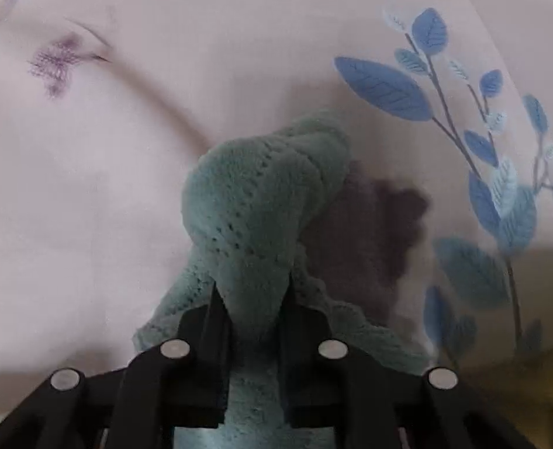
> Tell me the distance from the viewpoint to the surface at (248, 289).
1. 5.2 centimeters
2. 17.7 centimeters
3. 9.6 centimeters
3. 9.6 centimeters
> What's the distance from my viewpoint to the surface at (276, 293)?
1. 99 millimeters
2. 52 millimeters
1. 99 millimeters
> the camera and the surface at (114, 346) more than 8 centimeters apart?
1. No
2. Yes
2. Yes
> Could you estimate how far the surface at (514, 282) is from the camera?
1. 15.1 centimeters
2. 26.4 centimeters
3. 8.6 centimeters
1. 15.1 centimeters
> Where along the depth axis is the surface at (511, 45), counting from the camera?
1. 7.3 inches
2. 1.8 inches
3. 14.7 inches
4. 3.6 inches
1. 7.3 inches
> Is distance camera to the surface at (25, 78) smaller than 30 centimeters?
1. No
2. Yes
2. Yes
